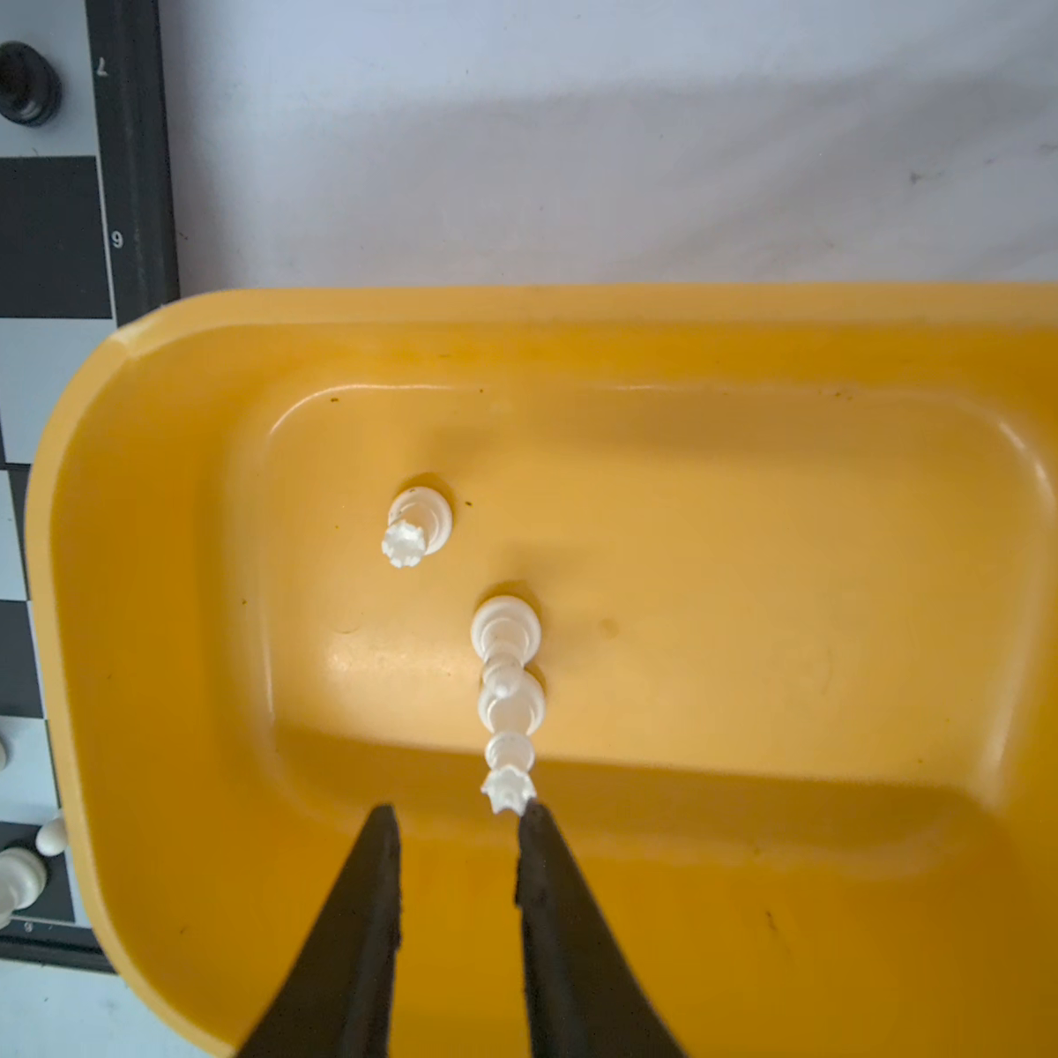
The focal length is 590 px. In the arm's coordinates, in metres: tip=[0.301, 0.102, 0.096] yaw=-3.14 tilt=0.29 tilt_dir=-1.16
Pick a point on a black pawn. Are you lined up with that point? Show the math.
Black pawn: pixel (19, 78)
Where the gripper would land: (476, 644)
Error right in the image ≈ -0.103 m
Error up in the image ≈ 0.129 m
Image right, in the arm's axes = (cos(yaw), sin(yaw)) = (cos(-3.14), sin(-3.14)) = (-1.000, -0.002)
Image up, in the arm's axes = (-sin(yaw), cos(yaw)) = (0.002, -1.000)
Move = error right × image right + error up × image up = -0.103 × (-1.000, -0.002) + 0.129 × (0.002, -1.000) = (0.103, -0.129) m
New position = tip + move = (0.301, 0.102) + (0.103, -0.129) = (0.404, -0.027) m
Distance to move = √(0.103² + (-0.129)²) = 0.165 m
Lined up (within 0.02 m)? 0.165 ≥ 0.02, so no
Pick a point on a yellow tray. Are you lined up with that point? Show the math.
Yellow tray: pixel (907, 541)
Where the gripper would land: (476, 644)
Error right in the image ≈ 0.113 m
Error up in the image ≈ 0.028 m
Image right, in the arm's axes = (cos(yaw), sin(yaw)) = (cos(-3.14), sin(-3.14)) = (-1.000, -0.002)
Image up, in the arm's axes = (-sin(yaw), cos(yaw)) = (0.002, -1.000)
Move = error right × image right + error up × image up = 0.113 × (-1.000, -0.002) + 0.028 × (0.002, -1.000) = (-0.113, -0.028) m
New position = tip + move = (0.301, 0.102) + (-0.113, -0.028) = (0.188, 0.074) m
Distance to move = √((-0.113)² + (-0.028)²) = 0.116 m
Lined up (within 0.02 m)? 0.116 ≥ 0.02, so no
